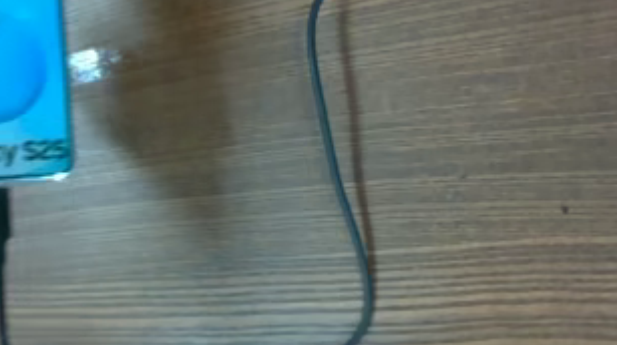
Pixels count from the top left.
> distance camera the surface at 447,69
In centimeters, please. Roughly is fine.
Approx. 31 cm
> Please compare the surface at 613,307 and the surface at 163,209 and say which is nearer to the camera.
The surface at 613,307
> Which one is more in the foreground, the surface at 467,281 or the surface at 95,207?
The surface at 467,281
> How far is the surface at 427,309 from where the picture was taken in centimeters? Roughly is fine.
Approx. 32 cm
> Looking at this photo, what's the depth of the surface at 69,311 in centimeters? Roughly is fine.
Approx. 40 cm
